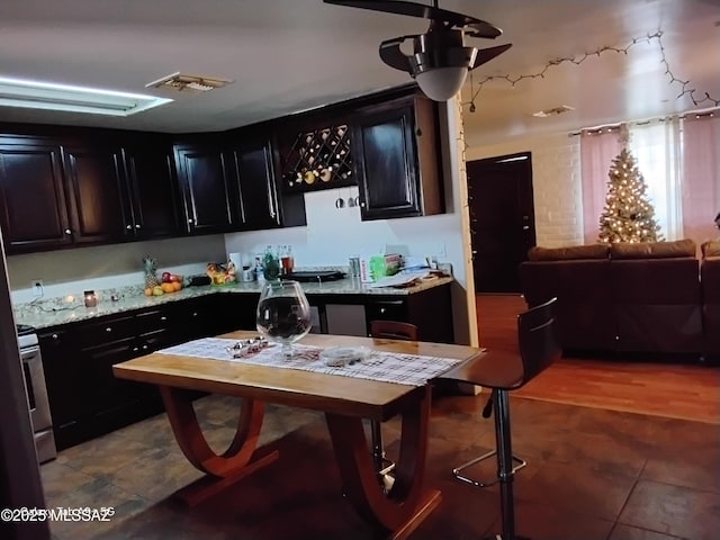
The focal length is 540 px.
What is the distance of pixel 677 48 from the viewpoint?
3.62 metres

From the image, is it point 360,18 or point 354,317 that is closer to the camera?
point 360,18

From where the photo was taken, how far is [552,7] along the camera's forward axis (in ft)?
8.45

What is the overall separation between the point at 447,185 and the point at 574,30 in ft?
4.53

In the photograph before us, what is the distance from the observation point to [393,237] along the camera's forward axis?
4414 millimetres

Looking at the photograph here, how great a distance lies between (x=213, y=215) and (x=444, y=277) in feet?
7.45

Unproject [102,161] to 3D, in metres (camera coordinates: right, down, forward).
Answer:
(-2.05, -0.87, 4.33)

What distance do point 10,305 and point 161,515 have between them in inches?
97.4

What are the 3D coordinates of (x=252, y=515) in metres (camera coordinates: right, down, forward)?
(-0.52, 1.19, 2.63)

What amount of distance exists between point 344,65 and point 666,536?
9.37ft

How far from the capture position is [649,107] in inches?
245

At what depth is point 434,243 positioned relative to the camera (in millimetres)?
4191

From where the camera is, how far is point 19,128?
12.7 feet

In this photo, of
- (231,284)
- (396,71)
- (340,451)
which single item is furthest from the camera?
(231,284)

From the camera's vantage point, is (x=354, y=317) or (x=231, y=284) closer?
(x=354, y=317)

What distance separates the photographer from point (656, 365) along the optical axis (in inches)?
173

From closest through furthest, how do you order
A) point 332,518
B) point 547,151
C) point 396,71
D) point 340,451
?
point 340,451 → point 332,518 → point 396,71 → point 547,151

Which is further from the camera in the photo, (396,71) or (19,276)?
(19,276)

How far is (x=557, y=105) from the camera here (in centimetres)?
555

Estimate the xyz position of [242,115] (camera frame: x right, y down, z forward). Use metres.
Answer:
(-0.95, -1.25, 4.37)

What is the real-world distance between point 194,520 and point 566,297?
3467 millimetres

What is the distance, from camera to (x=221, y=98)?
3.73 meters

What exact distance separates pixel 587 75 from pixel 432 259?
1.94 meters
